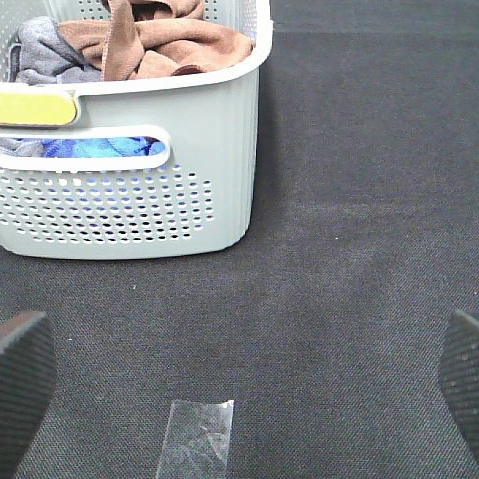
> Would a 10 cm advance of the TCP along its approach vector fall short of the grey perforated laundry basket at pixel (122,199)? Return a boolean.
true
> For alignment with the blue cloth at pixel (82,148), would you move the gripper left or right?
left
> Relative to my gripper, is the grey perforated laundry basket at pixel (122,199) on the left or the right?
left
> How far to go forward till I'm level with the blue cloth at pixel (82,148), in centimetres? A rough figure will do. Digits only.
30
